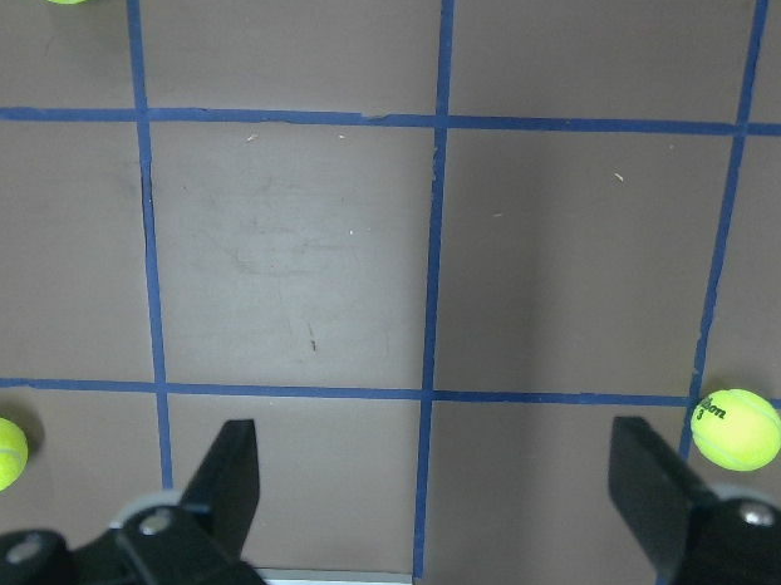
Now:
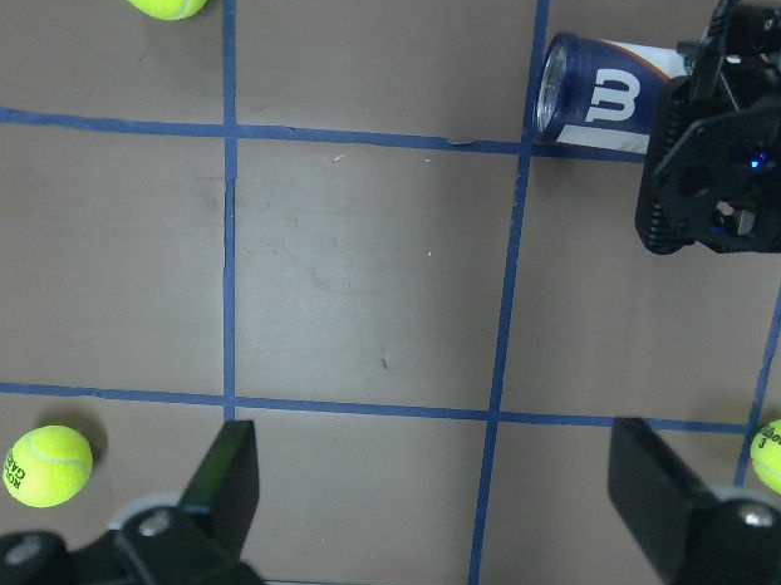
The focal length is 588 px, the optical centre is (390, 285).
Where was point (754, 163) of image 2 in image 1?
moved
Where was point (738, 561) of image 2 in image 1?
on the gripper
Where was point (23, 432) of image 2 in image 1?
out of view
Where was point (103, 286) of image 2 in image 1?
[27, 276]
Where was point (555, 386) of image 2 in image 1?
[488, 362]
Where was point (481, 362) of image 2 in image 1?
[411, 340]
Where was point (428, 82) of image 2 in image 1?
[338, 56]
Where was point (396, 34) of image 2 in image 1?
[301, 9]
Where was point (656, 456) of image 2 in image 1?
on the gripper
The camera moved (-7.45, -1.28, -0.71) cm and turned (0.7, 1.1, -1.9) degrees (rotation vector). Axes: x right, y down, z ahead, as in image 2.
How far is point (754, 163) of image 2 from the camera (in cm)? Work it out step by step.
Match in image 1: it moved, so can't triangulate
Depth ~ 27.3 cm
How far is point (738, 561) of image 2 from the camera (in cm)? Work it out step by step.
Match in image 1: it moves with the camera, so can't triangulate
Depth ~ 8.6 cm
